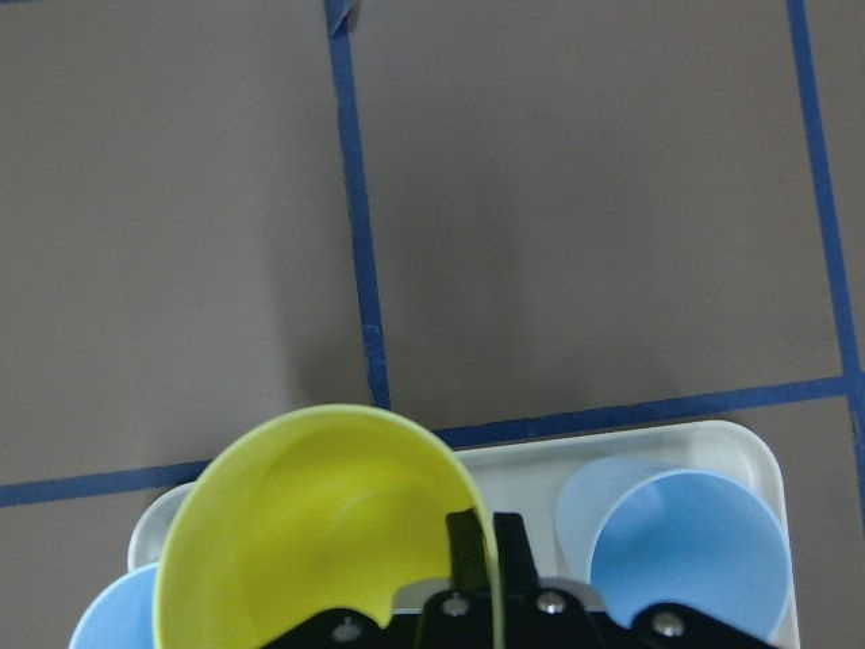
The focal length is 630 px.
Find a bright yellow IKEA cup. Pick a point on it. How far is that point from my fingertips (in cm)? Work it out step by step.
Where the fingertips would meet: pixel (484, 551), depth ≈ 16.0 cm
Bright yellow IKEA cup: pixel (316, 514), depth ≈ 20.3 cm
Forward = object depth − fingertip depth = 20.3 − 16.0 = 4.3 cm
Right of the fingertips ≈ -5.1 cm
Down from the fingertips ≈ 0.4 cm
Distance = √(forward² + right² + down²) = √(4.3² + (-5.1)² + 0.4²) = 6.7 cm
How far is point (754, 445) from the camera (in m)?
0.30
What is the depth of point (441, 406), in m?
0.29
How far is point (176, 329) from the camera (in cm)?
28.3
